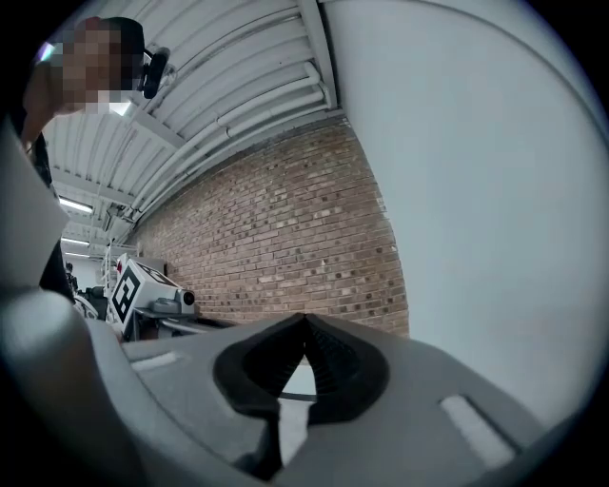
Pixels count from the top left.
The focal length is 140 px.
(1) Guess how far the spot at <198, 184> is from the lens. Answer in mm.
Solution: about 1510 millimeters
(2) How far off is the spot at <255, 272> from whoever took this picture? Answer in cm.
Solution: about 113.1 centimeters
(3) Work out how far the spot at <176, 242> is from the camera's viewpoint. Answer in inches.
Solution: about 57.9 inches
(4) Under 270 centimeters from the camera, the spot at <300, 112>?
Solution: yes
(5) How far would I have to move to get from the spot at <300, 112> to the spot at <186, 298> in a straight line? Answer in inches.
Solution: about 62.8 inches
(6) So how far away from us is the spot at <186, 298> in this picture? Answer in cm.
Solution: about 14.6 centimeters
